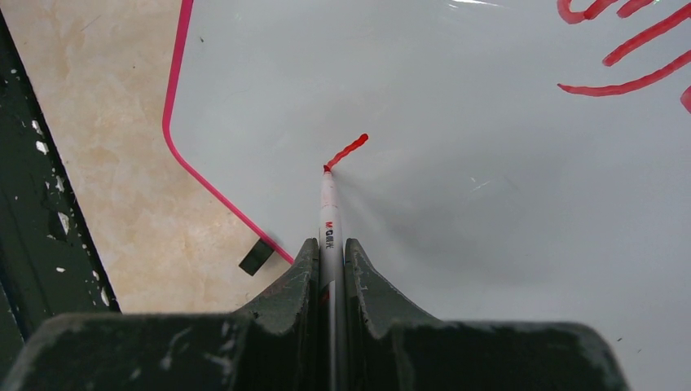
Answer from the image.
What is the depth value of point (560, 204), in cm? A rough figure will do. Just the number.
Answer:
14
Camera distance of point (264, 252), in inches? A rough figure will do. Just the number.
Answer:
9
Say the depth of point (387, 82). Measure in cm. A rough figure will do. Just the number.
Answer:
15
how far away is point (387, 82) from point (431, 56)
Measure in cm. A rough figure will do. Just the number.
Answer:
2
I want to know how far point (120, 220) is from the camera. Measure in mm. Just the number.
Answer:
272
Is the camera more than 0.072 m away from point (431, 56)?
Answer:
yes
